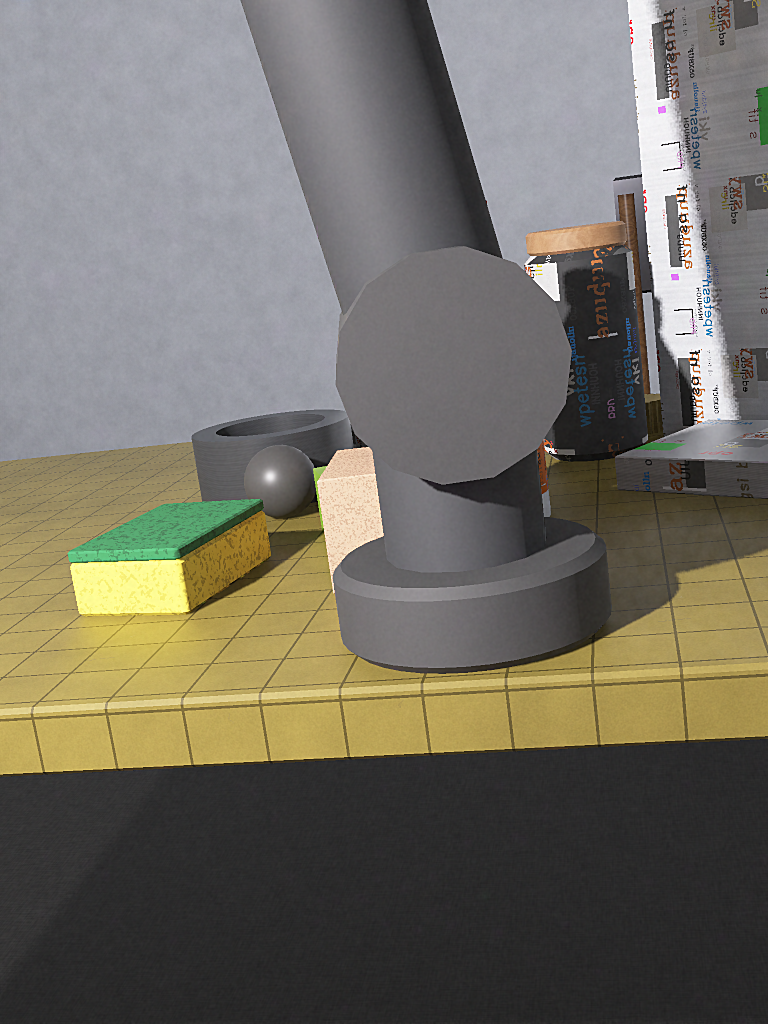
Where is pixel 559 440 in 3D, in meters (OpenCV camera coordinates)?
(0.118, -0.048, 0.843)

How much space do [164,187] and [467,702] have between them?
3425 millimetres

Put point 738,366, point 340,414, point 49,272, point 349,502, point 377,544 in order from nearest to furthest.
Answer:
point 377,544
point 349,502
point 738,366
point 340,414
point 49,272

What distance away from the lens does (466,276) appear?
457 mm

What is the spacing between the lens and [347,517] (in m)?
0.60

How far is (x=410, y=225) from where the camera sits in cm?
46.6

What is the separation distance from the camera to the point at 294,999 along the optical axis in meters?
1.40

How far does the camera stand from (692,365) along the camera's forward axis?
2.768 ft

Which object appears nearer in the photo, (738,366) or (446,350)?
(446,350)

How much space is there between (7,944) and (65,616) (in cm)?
112.6

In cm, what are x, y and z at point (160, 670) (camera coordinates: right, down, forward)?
(-9.6, 6.8, 53.5)

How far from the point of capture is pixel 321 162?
1.536ft

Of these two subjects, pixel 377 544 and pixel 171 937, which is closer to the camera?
pixel 377 544

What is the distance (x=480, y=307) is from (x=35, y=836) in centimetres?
163.8

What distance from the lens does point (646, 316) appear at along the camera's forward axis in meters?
3.42

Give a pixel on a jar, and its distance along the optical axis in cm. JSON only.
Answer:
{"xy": [596, 339], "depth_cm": 81.5}

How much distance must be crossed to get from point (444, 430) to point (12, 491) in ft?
2.12

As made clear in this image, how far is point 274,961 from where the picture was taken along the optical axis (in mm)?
1479
